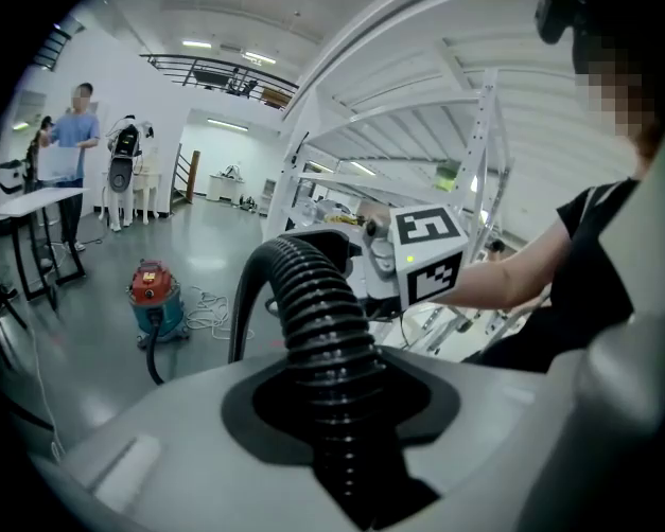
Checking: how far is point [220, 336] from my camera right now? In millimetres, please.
Its depth is about 920 mm.

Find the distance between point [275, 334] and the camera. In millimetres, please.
Close to 1143 mm.

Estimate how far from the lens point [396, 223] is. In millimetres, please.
It's roughly 154 mm from the lens.

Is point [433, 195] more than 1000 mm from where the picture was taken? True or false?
False.

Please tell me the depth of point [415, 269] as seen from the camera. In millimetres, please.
Point [415, 269] sits about 116 mm away.

